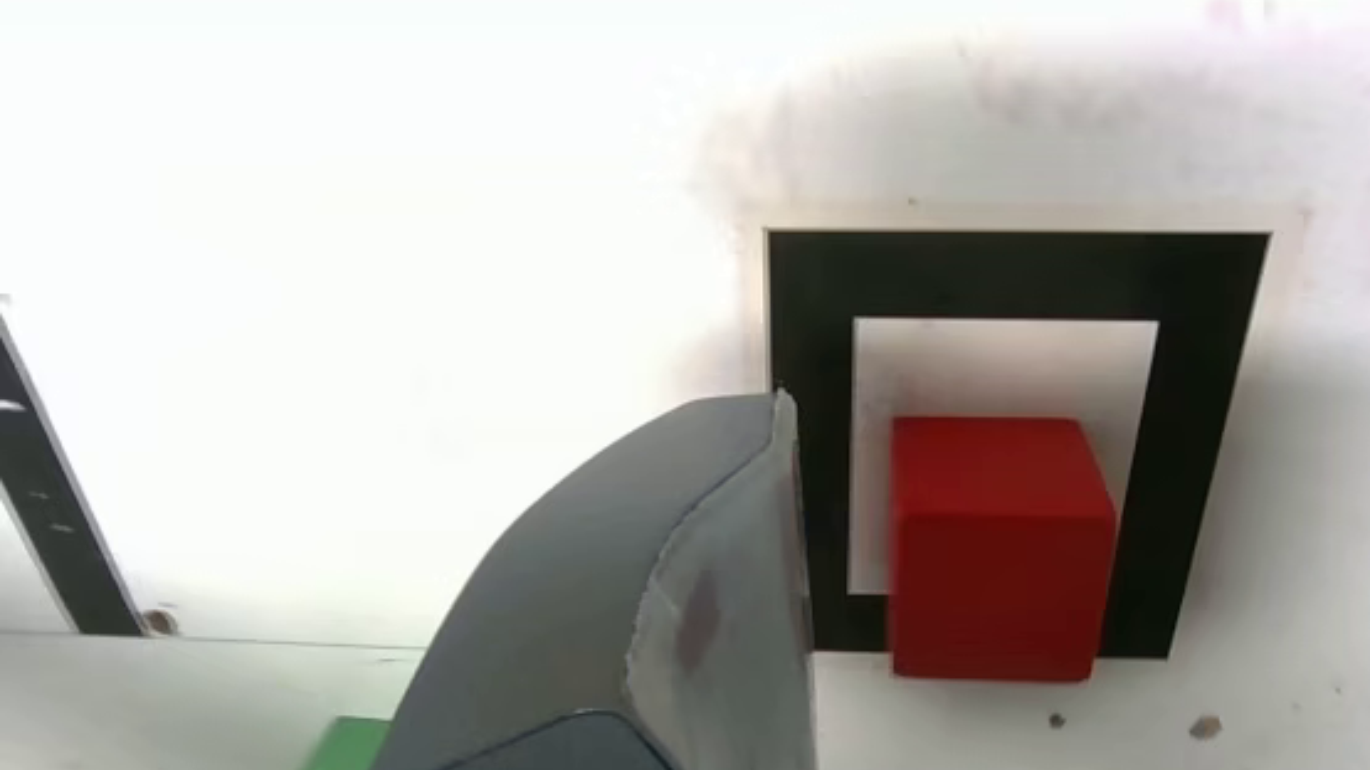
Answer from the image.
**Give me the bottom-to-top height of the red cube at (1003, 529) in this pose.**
40 millimeters.

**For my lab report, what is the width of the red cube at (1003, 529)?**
40 millimeters.

